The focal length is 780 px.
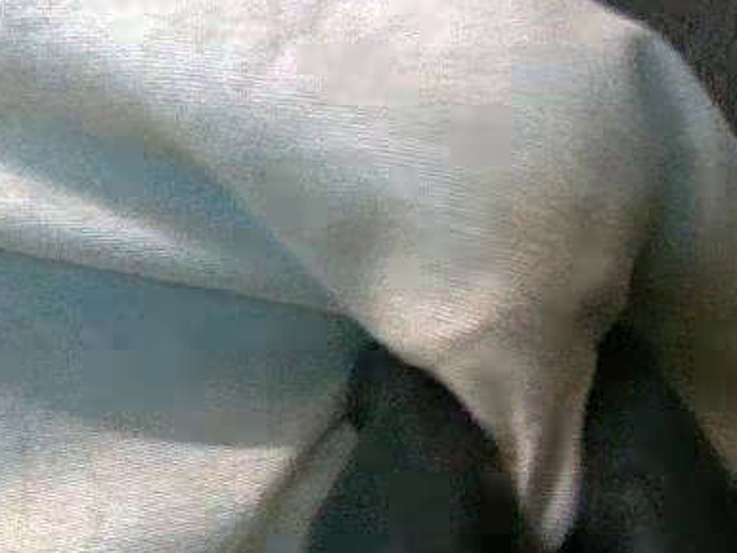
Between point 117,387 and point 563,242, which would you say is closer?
point 563,242

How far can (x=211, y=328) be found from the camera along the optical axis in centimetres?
8.9

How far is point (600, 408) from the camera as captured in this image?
2.56 inches

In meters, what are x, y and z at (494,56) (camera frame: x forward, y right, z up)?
(0.066, 0.011, 0.019)

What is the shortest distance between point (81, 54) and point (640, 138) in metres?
0.052

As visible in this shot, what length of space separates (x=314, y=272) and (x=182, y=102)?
0.76 inches

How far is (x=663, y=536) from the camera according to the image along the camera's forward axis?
0.184 ft

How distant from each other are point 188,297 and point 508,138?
0.142 feet

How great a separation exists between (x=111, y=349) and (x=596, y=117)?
0.194ft

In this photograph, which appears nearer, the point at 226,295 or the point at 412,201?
the point at 412,201

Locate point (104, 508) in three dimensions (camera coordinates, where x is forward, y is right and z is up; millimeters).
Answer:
(84, -28, -25)

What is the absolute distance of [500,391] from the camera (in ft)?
0.207

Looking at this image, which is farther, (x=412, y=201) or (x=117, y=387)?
(x=117, y=387)

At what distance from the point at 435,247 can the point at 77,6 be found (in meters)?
0.042

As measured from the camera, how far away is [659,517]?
0.186ft

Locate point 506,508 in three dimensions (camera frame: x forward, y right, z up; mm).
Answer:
(60, 11, -19)

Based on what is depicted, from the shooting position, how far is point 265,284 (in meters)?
0.084

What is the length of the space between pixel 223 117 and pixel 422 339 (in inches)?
1.05

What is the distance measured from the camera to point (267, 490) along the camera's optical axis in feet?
0.278

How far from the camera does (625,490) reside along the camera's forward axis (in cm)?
5.9

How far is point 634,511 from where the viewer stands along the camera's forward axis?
5.8 centimetres
